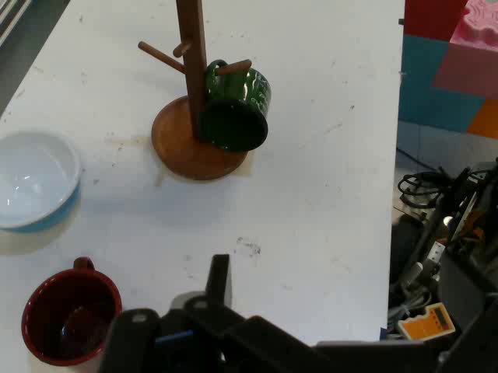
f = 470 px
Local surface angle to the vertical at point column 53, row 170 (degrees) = 48
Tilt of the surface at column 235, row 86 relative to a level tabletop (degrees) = 3
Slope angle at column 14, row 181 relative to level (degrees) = 36
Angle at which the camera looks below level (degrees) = 59
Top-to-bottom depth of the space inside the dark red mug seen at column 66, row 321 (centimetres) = 8
